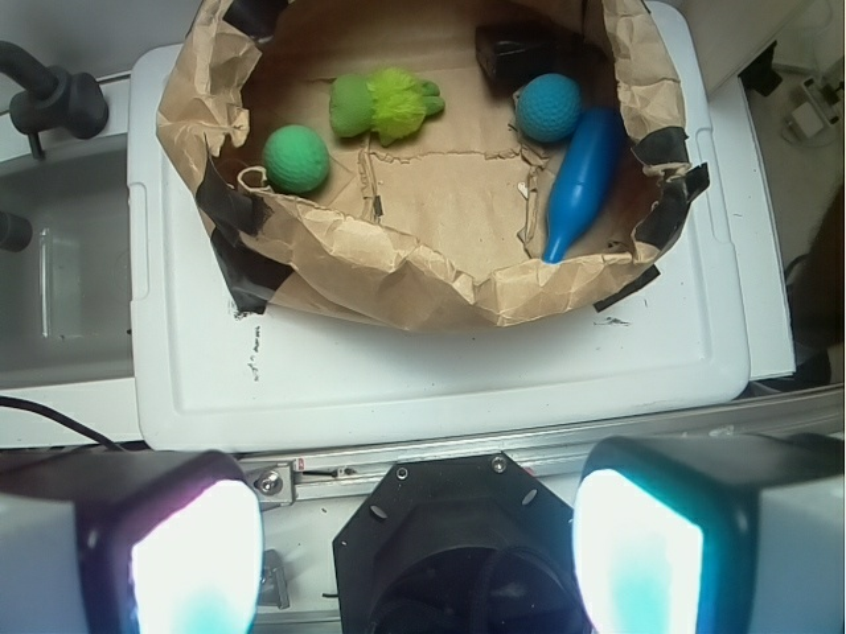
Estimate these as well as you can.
A grasp on the turquoise ball seen at (549, 107) requires a jaw opening of about 4.2 centimetres.
The green ball seen at (296, 159) is at a depth of 27.2 centimetres.
Taking depth into account, the green ball seen at (296, 159) and the turquoise ball seen at (549, 107) are 16.1 centimetres apart.
The vector from the plush toy seen at (385, 105) to the white lid seen at (436, 370) has a length of 17.0 centimetres.
The camera is separated from the plush toy by 26.9 centimetres.
